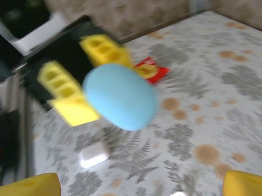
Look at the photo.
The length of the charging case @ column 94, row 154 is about 5.9 cm.
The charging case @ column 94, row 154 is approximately 3.8 cm in width.
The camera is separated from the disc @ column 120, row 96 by 14.1 cm.
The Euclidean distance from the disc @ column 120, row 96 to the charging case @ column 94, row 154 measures 26.9 cm.
